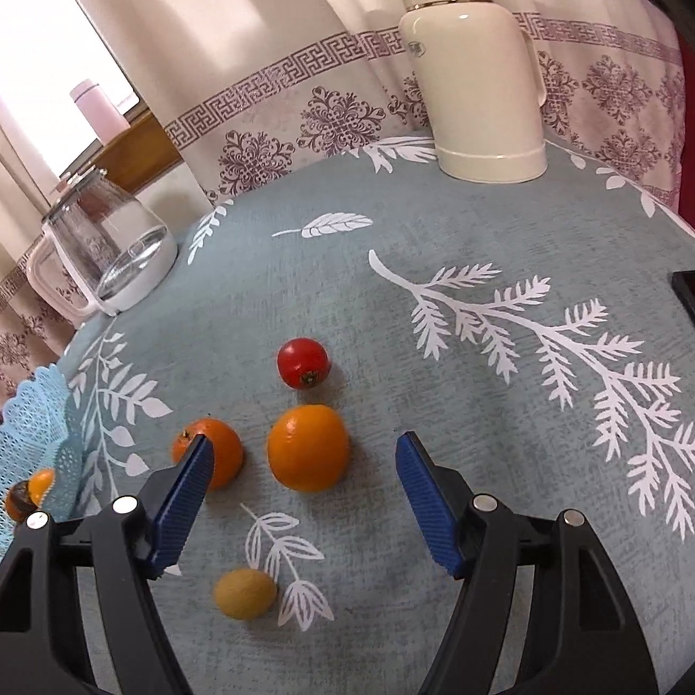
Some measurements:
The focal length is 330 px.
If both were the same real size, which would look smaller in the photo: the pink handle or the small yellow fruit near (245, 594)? The pink handle.
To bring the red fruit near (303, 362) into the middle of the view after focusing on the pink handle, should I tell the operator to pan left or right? Right.
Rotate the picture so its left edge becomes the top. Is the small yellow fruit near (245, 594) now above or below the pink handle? Below.
